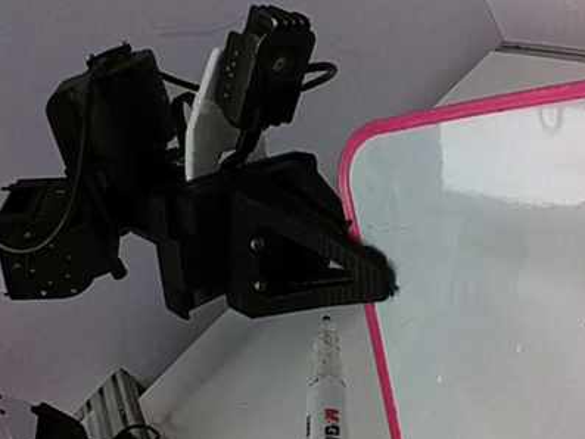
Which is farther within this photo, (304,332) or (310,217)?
(304,332)

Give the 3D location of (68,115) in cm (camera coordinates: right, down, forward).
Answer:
(-12.8, -5.9, 26.7)

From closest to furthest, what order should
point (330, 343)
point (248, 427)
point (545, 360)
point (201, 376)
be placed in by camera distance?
point (330, 343)
point (545, 360)
point (248, 427)
point (201, 376)

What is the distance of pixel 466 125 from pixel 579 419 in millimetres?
112

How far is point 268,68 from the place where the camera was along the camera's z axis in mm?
211

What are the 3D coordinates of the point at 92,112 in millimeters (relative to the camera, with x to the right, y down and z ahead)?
(-111, -59, 263)

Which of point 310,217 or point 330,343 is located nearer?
point 330,343

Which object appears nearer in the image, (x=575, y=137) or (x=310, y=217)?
(x=575, y=137)

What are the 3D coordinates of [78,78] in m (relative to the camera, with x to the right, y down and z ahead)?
(-0.124, -0.081, 0.270)

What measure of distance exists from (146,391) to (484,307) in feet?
1.896

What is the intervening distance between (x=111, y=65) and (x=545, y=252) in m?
0.242

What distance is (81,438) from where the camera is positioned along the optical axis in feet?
1.431

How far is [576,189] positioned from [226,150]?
0.523 ft

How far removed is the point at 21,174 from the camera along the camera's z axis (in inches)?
20.11

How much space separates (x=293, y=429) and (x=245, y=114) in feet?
1.085

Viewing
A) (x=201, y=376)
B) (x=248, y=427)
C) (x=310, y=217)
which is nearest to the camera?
(x=310, y=217)

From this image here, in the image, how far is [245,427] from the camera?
1.583 feet

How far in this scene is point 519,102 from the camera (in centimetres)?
13.9

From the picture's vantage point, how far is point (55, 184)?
314mm

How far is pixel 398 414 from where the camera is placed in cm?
21.4

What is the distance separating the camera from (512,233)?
0.155m

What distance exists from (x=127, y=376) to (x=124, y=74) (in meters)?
0.494

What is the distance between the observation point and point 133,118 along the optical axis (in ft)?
0.892
